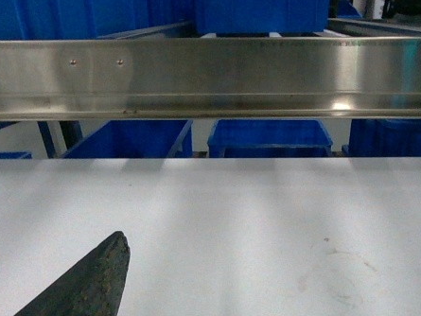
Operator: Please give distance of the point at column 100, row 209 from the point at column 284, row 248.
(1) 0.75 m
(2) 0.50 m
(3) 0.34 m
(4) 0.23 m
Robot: 4
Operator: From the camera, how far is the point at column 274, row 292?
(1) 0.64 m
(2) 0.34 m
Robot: 2
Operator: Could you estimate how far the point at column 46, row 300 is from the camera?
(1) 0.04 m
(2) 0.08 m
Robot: 2
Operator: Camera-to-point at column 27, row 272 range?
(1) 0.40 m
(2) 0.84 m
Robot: 1
